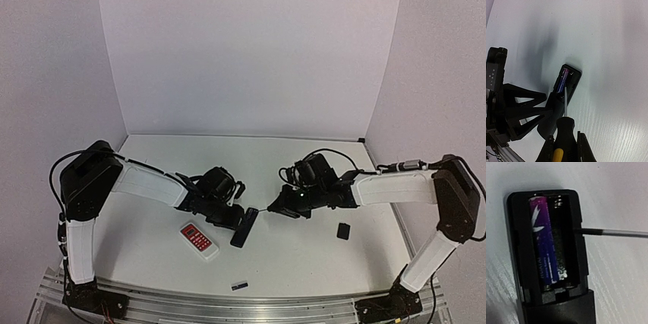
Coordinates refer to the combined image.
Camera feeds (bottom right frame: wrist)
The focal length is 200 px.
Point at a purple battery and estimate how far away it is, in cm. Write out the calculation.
Position in the image: (543, 242)
Opposite edges: (537, 197), (550, 284)
Size in pixels = √((550 - 537)² + (284 - 197)²) = 88 px
Actual size ≈ 4.2 cm
Distance = focal length × actual size / size in pixels = 200 × 4.2 / 88 = 9.5 cm
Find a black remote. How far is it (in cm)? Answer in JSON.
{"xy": [559, 316], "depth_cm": 9.5}
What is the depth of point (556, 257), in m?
0.097
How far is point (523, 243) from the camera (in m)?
0.092
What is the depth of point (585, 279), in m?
0.104
